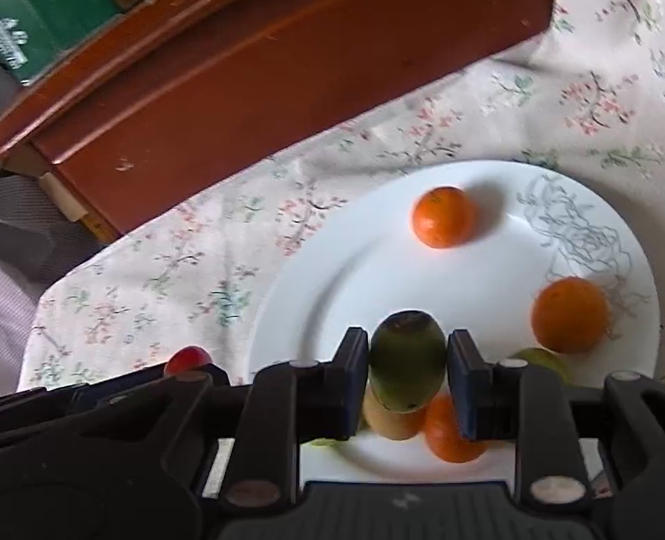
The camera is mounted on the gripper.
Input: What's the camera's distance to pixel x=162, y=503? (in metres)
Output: 0.057 meters.
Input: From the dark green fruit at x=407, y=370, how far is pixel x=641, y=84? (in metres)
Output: 0.247 meters.
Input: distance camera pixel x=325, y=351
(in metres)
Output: 0.271 meters.
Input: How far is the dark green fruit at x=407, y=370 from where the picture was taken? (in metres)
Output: 0.141 meters.
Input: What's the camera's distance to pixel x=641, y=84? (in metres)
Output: 0.259 meters.
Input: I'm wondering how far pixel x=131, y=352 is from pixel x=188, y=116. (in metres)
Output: 0.178 meters.
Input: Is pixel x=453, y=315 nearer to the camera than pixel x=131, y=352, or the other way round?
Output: Pixel x=453, y=315.
